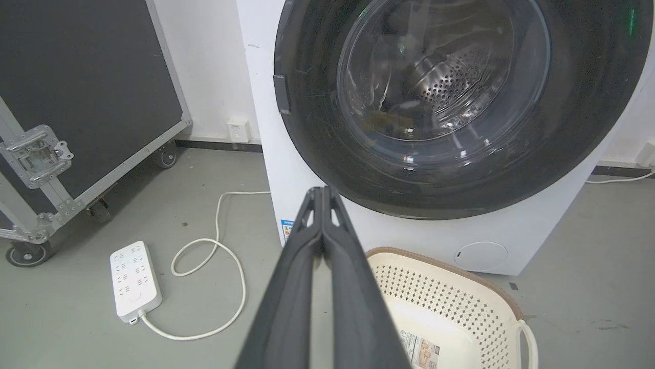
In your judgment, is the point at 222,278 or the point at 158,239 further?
the point at 158,239

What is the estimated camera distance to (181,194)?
98.0cm

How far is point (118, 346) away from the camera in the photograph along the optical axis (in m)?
0.533

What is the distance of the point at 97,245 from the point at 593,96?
4.042 feet

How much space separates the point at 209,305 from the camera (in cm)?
60.6

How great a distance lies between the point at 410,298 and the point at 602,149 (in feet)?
1.496

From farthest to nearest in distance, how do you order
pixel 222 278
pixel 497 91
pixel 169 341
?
pixel 222 278 → pixel 169 341 → pixel 497 91

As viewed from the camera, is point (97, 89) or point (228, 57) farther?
point (228, 57)

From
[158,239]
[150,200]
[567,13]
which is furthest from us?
[150,200]

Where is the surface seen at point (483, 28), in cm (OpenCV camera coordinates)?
(22.8, -21.7, 35.0)

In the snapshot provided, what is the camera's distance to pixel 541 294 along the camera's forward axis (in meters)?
0.588

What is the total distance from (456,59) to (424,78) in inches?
2.04

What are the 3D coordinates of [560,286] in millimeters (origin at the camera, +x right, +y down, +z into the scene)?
(592, 271, 600)

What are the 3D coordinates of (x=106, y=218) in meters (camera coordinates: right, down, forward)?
(-0.763, 0.137, 0.849)

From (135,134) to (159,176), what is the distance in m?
0.263

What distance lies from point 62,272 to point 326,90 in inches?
36.41

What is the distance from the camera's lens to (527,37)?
0.339m

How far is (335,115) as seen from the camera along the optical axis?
44.0cm

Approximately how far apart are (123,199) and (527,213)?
1295 millimetres

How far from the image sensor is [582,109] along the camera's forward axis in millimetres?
325

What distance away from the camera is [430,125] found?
0.457m

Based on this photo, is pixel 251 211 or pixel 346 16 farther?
pixel 251 211

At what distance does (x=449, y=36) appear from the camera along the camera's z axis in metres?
0.368
